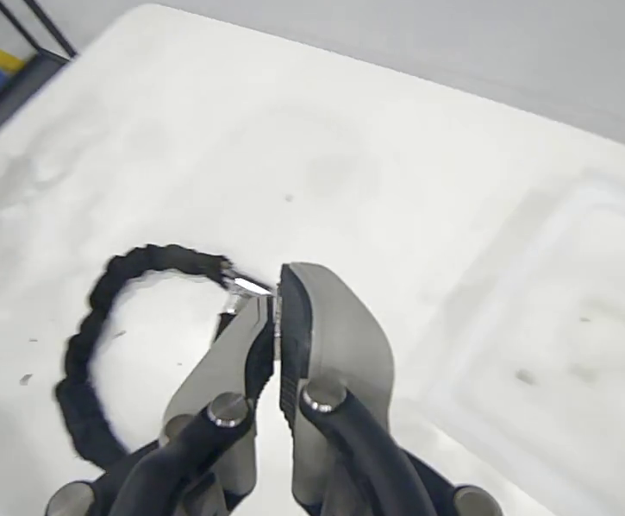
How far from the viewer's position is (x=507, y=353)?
24.8 cm

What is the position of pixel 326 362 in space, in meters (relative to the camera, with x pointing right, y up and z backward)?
(0.003, -0.025, -0.097)

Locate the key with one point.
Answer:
(249, 283)

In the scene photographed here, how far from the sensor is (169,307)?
1.244 feet

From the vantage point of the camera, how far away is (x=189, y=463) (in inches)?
2.84

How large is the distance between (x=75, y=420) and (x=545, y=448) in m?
0.345

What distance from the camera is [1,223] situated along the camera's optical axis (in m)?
0.510

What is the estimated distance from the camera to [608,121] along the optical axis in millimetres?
1206

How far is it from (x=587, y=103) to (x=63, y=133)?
139.5cm

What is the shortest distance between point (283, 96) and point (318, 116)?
2.48 inches

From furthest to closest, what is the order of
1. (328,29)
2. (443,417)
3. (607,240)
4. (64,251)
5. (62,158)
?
(328,29)
(62,158)
(64,251)
(607,240)
(443,417)

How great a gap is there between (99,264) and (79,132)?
0.251m

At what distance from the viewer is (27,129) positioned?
2.010 feet

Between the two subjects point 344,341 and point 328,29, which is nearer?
point 344,341

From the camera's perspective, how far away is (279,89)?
49.9 cm

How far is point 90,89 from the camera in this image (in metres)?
0.620

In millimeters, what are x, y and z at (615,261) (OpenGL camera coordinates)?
(189, -2, -258)

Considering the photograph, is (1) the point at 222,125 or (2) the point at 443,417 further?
(1) the point at 222,125
